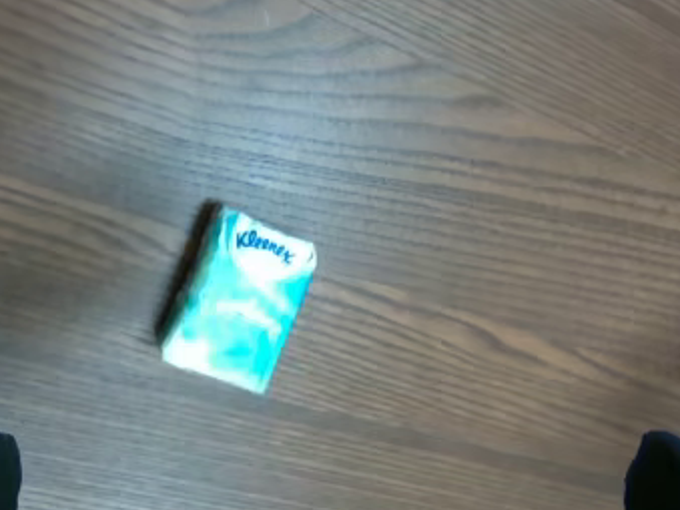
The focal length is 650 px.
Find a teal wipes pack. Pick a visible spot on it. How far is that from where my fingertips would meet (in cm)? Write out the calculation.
Where the fingertips would meet: pixel (308, 457), depth ≈ 9.5 cm
Teal wipes pack: pixel (229, 326), depth ≈ 29.6 cm
Ahead = object depth − fingertip depth = 29.6 − 9.5 = 20.1 cm
Right of the fingertips ≈ -3.7 cm
Down from the fingertips ≈ 1.1 cm
Total distance = √(ahead² + right² + down²) = √(20.1² + (-3.7)² + 1.1²) = 20.5 cm
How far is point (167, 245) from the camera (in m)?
0.312
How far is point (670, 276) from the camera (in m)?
0.420
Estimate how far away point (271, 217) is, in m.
0.328
